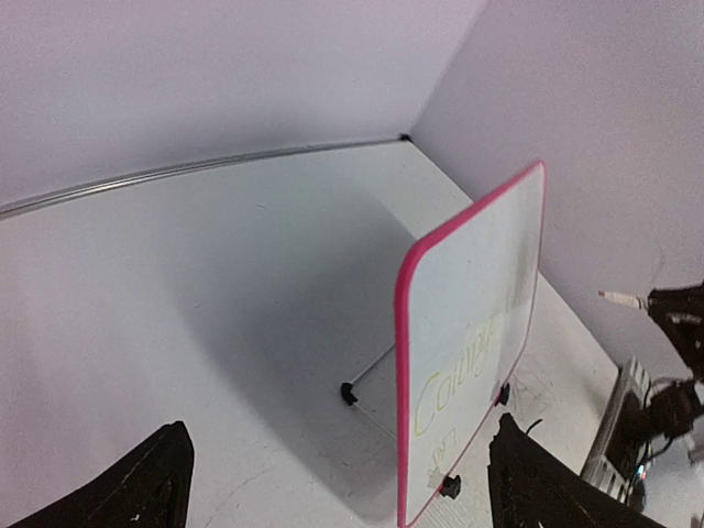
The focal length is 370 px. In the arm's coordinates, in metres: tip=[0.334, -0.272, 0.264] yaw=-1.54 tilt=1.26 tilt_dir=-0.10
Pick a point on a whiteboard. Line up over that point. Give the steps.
Whiteboard: pixel (465, 286)
Where the gripper would land: (230, 513)
Error right in the picture ≈ 0.107 m
Error up in the picture ≈ 0.128 m
Picture right, in the arm's axes = (cos(yaw), sin(yaw)) = (cos(-1.54), sin(-1.54)) = (0.031, -1.000)
Picture up, in the arm's axes = (-sin(yaw), cos(yaw)) = (1.000, 0.031)
Move = error right × picture right + error up × picture up = 0.107 × (0.031, -1.000) + 0.128 × (1.000, 0.031) = (0.131, -0.103) m
Goal = tip + move = (0.334, -0.272) + (0.131, -0.103) = (0.465, -0.375) m
Length of the move = √(0.131² + (-0.103)²) = 0.167 m
Lined up to begin with (within 0.02 m)? 0.167 ≥ 0.02, so no
